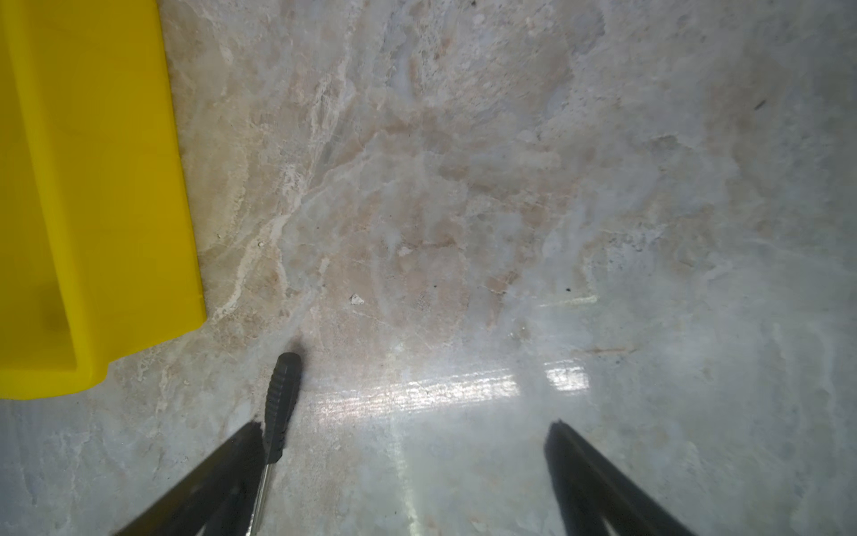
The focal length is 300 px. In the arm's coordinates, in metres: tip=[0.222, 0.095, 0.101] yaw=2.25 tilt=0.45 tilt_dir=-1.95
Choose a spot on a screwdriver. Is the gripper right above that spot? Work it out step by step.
Screwdriver: at (284, 386)
Where the gripper would land: (442, 341)
Offset right in the picture: about -0.101 m
Offset up in the picture: about -0.029 m
Picture right, in the arm's axes = (cos(yaw), sin(yaw)) = (cos(2.25), sin(2.25)) = (-0.628, 0.778)
Picture up, in the arm's axes = (-sin(yaw), cos(yaw)) = (-0.778, -0.628)
Move = offset right * picture right + offset up * picture up = -0.101 * (-0.628, 0.778) + (-0.029) * (-0.778, -0.628) = (0.086, -0.060) m
New position = tip + move = (0.222, 0.095) + (0.086, -0.060) = (0.308, 0.035) m
Length of the move = sqrt(0.086^2 + (-0.060)^2) = 0.105 m
Lined up (within 0.02 m)? 0.105 >= 0.02, so no
